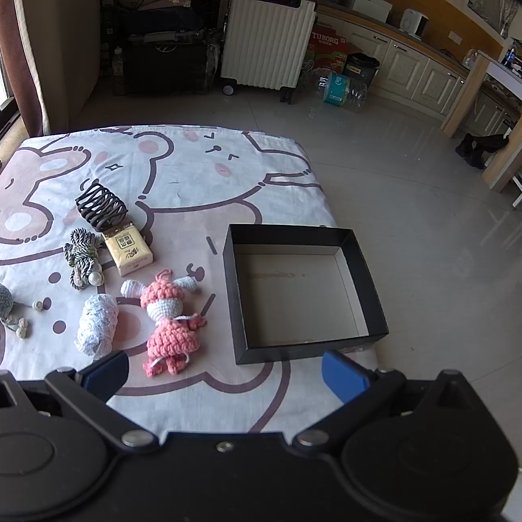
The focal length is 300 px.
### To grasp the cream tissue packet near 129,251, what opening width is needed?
Roughly 5 cm

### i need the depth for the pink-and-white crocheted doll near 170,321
Roughly 36 cm

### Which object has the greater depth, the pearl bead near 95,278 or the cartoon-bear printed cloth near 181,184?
The cartoon-bear printed cloth

